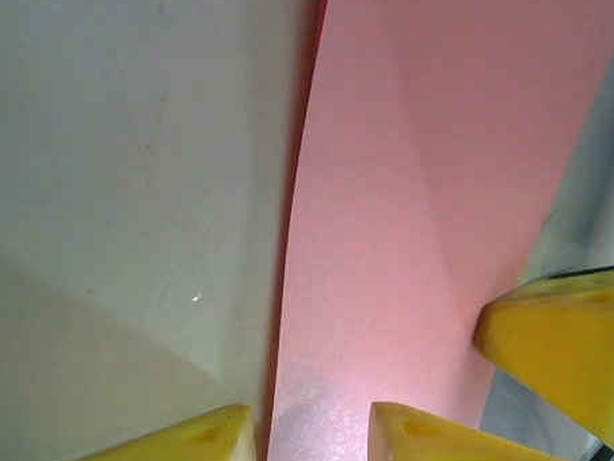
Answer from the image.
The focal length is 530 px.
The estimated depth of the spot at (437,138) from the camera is 10.4 cm.
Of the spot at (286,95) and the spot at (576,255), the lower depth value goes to the spot at (286,95).
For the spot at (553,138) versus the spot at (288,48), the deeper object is the spot at (553,138).
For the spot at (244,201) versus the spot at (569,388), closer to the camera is the spot at (244,201).
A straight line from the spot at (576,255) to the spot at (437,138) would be 12.1 cm long.
